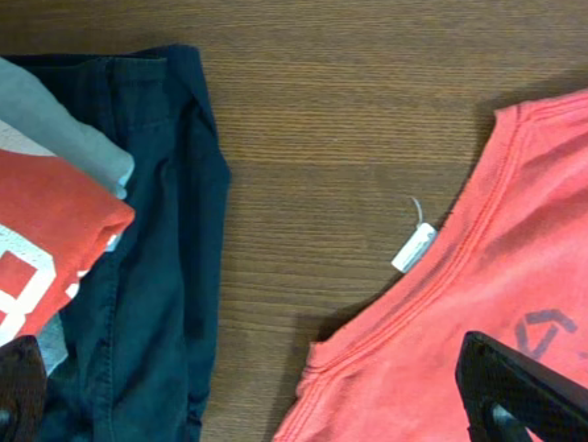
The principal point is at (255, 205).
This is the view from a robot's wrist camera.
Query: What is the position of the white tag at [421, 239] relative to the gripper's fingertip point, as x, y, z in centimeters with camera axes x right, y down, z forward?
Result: (10.3, -1.3, 16.6)
